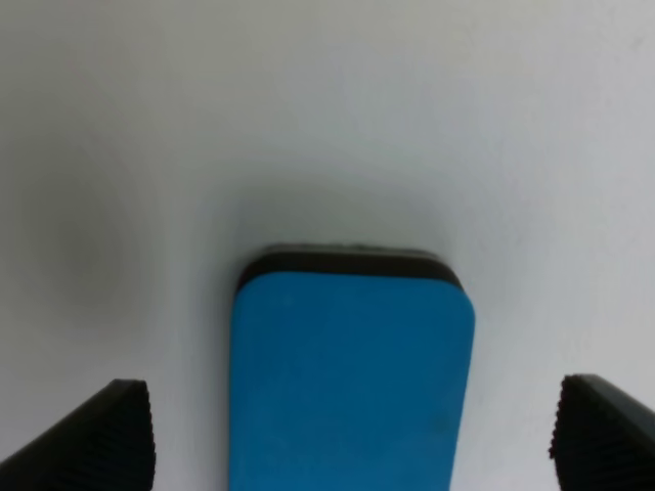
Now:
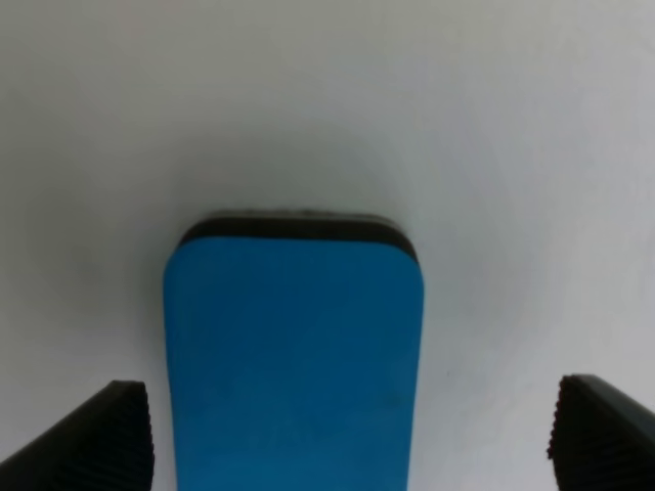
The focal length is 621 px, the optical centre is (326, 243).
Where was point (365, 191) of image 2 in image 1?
[415, 229]
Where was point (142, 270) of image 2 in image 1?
[197, 301]
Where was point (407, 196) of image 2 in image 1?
[454, 234]
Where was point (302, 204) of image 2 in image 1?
[355, 239]
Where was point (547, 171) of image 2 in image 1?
[583, 213]
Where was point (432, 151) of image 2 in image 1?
[480, 193]
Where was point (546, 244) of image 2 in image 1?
[578, 280]
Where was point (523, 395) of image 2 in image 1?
[548, 418]
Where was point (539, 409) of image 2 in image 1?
hidden
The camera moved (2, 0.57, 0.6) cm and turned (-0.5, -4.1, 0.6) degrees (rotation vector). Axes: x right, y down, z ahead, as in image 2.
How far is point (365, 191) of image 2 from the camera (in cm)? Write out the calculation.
In image 1: (415, 229)
Lens distortion: small
Corrected for the turn = (415, 229) rotated by (0.5, 4.1, -0.6) degrees = (461, 222)
Disparity in x = 461 - 365 = 96 px
Pixels from centre = 461 - 326 = 135 px
Depth = (focal length * move right - pixels from centre * move ahead) / disparity = (621 * 2 - 135 * 0.6) / 96 = (1242 - 81) / 96 = 1161 / 96 = 12.1 cm
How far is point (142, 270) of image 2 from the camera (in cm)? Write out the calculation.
In image 1: (197, 301)
Lens distortion: small
Corrected for the turn = (197, 301) rotated by (0.5, 4.1, -0.6) degrees = (243, 296)
Disparity in x = 243 - 142 = 101 px
Pixels from centre = 243 - 326 = -83 px
Depth = (focal length * move right - pixels from centre * move ahead) / disparity = (621 * 2 - (-83) * 0.6) / 101 = (1242 - (-49.8)) / 101 = 1291.8 / 101 = 12.8 cm
